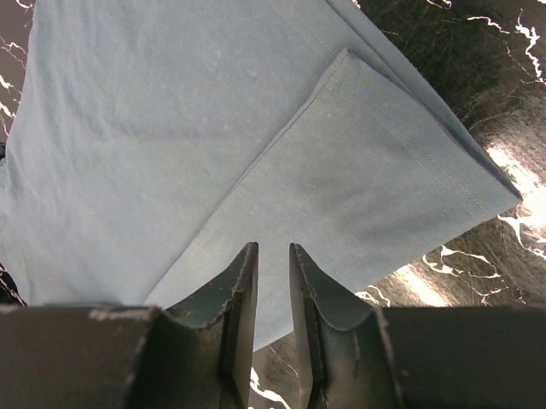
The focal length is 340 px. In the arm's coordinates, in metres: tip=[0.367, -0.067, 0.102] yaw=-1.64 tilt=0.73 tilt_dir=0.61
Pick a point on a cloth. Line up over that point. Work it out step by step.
Cloth: at (184, 131)
Spot straight below the gripper: (340, 199)
Offset right in the image ≈ -0.131 m
Offset up in the image ≈ 0.040 m
Image right, in the arm's axes = (cos(yaw), sin(yaw)) = (cos(-1.64), sin(-1.64)) = (-0.069, -0.998)
Image up, in the arm's axes = (-sin(yaw), cos(yaw)) = (0.998, -0.069)
Move = offset right * image right + offset up * image up = -0.131 * (-0.069, -0.998) + 0.040 * (0.998, -0.069) = (0.049, 0.128) m
Goal = tip + move = (0.367, -0.067) + (0.049, 0.128) = (0.416, 0.061) m
Length of the move = sqrt(0.049^2 + 0.128^2) = 0.137 m
Lined up already (within 0.02 m)? 0.137 >= 0.02, so no
